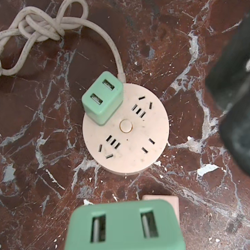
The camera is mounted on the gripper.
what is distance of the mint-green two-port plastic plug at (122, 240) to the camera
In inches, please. 2.9in
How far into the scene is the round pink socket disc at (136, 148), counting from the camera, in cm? 25.8cm
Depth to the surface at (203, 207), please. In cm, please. 26.9cm
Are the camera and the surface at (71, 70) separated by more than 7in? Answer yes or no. yes
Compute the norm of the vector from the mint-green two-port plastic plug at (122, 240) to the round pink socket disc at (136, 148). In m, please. 0.186m
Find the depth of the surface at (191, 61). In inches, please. 12.5in
